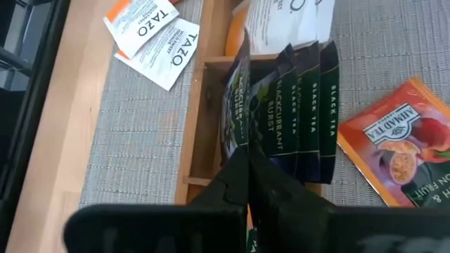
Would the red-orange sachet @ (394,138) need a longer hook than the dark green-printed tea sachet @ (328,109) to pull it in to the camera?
yes
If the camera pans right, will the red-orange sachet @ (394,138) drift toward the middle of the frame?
yes
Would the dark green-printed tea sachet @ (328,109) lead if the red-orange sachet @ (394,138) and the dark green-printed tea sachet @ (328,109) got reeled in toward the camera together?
yes
